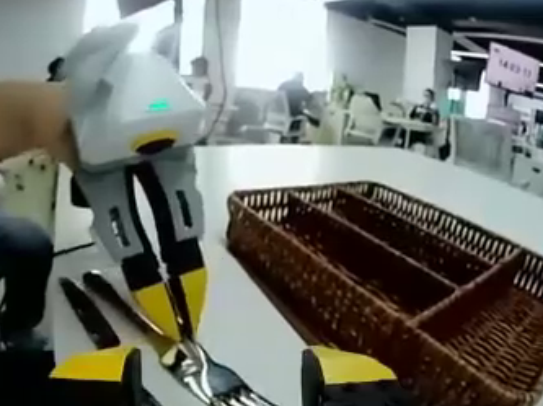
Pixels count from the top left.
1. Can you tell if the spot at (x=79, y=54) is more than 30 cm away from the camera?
no
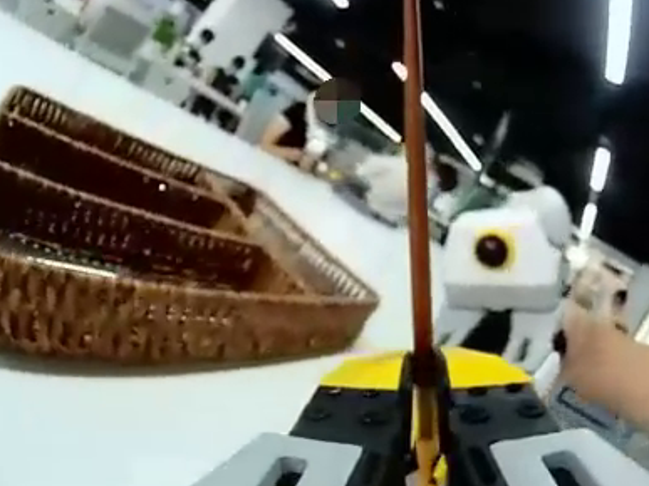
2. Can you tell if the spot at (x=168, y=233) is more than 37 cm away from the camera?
no
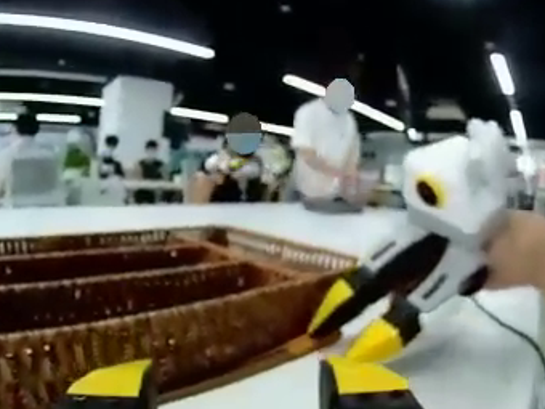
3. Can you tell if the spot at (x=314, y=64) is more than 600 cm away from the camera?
no
